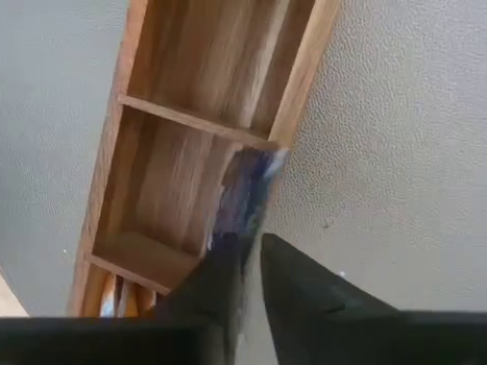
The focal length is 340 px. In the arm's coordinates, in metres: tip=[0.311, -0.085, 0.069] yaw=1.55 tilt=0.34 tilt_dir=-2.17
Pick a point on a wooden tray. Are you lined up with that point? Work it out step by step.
Wooden tray: pixel (219, 56)
Where the gripper would land: (281, 198)
Error right in the image ≈ -0.032 m
Error up in the image ≈ 0.074 m
Image right, in the arm's axes = (cos(yaw), sin(yaw)) = (cos(1.55), sin(1.55)) = (0.021, 1.000)
Image up, in the arm's axes = (-sin(yaw), cos(yaw)) = (-1.000, 0.021)
Move = error right · image right + error up · image up = -0.032 · (0.021, 1.000) + 0.074 · (-1.000, 0.021) = (-0.075, -0.030) m
New position = tip + move = (0.311, -0.085) + (-0.075, -0.030) = (0.236, -0.115) m
Length of the move = √((-0.075)² + (-0.030)²) = 0.081 m
Lined up (within 0.02 m)? 0.081 ≥ 0.02, so no
